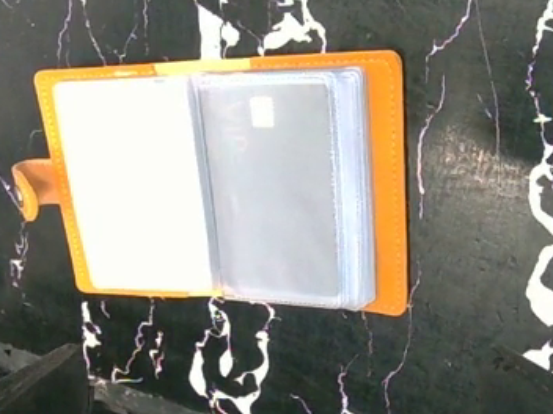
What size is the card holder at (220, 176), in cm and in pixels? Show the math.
Real span ~ 15.9 cm
Opposite edges: (18, 189), (403, 182)
Apparent span = sqrt((403 - 18)**2 + (189 - 182)**2) = 385 px
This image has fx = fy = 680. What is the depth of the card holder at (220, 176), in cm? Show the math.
Distance from the camera = focal length * real span / apparent span = 680 * 15.9 / 385 = 28.1 cm
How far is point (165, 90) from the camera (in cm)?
27.1
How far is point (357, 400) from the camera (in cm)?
30.9
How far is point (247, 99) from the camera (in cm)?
25.7
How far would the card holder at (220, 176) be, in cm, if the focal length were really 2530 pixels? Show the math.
Distance from the camera = focal length * real span / apparent span = 2530 * 15.9 / 385 = 104.5 cm
